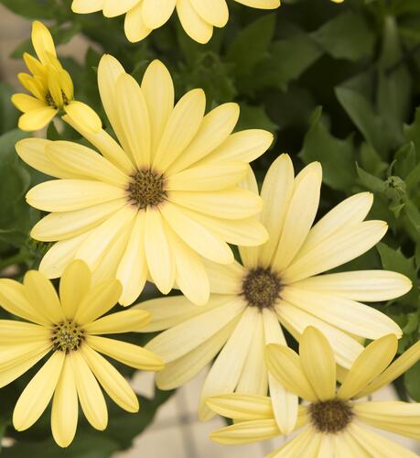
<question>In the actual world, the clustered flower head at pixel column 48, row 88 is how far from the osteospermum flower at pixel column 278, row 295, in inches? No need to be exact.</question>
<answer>It comes to 3 inches.</answer>
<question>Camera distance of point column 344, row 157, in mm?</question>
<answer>About 313 millimetres from the camera.</answer>
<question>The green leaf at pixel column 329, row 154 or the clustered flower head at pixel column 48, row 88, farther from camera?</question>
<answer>My answer is the green leaf.</answer>
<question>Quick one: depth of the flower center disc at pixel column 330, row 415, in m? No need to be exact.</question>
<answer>Somewhere near 0.28 metres.</answer>
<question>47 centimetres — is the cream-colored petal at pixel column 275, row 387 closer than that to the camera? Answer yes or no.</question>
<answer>Yes</answer>
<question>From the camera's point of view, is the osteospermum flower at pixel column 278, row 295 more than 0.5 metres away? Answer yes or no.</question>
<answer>No</answer>
